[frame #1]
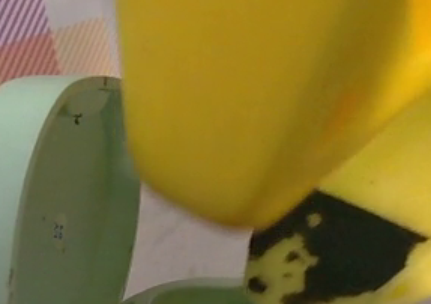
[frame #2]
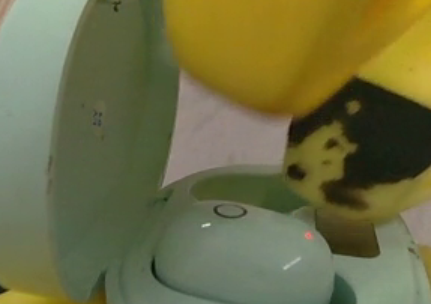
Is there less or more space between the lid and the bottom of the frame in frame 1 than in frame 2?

Less.

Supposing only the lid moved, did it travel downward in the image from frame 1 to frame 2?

No.

